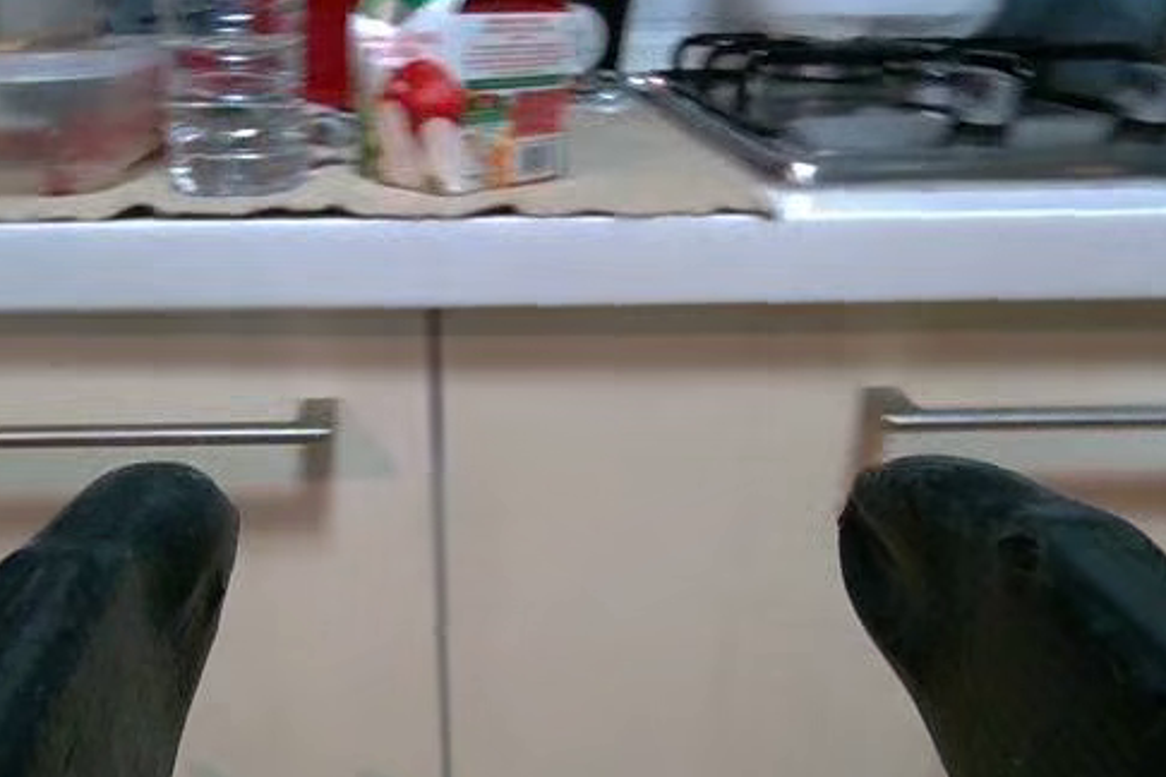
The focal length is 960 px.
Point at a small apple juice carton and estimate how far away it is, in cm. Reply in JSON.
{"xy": [464, 37], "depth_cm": 38.5}
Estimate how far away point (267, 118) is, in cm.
41.0
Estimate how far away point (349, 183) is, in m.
0.432
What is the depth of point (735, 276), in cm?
38.9
